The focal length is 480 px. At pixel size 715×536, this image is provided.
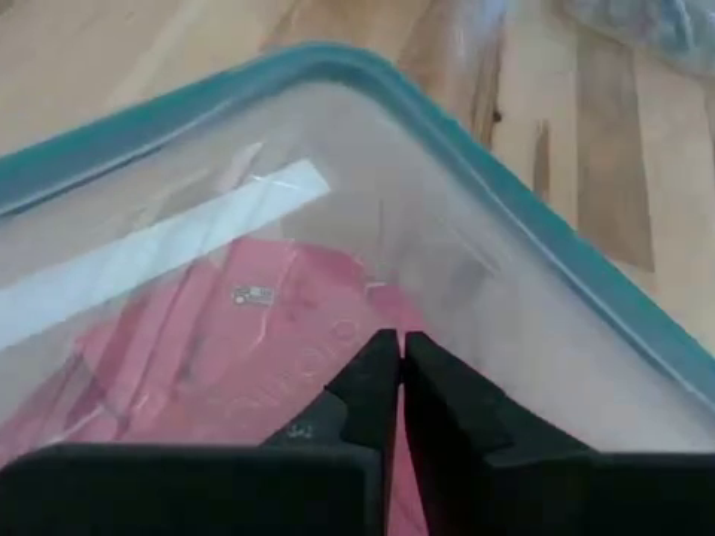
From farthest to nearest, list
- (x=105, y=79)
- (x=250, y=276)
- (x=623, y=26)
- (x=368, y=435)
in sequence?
1. (x=623, y=26)
2. (x=105, y=79)
3. (x=250, y=276)
4. (x=368, y=435)

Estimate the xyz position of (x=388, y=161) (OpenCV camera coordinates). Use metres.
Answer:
(0.011, -0.038, 0.173)

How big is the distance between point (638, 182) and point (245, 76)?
0.160 m

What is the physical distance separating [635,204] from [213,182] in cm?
16.0

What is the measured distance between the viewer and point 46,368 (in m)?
0.121

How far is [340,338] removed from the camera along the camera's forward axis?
0.139 m

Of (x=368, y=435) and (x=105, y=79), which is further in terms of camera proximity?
(x=105, y=79)

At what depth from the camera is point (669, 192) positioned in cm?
19.8

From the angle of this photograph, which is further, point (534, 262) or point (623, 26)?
point (623, 26)

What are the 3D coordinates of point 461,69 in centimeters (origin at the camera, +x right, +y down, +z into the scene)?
(4.3, -8.2, 20.0)

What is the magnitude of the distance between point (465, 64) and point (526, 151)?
0.150 feet

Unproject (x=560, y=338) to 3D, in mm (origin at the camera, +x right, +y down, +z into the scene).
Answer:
(67, 23, 158)

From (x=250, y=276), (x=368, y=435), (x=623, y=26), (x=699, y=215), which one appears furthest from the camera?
(x=623, y=26)

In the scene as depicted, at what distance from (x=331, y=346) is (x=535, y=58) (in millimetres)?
160

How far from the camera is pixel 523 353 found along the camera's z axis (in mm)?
152

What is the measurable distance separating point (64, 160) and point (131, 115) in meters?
0.025

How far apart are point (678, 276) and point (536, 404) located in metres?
0.085

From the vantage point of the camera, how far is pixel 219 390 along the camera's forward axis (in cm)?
12.7

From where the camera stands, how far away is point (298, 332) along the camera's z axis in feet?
0.453

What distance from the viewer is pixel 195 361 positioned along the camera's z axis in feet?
0.424

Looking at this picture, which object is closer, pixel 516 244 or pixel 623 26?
pixel 516 244

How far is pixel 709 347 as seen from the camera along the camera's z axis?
17.1 centimetres

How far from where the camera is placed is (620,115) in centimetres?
20.9
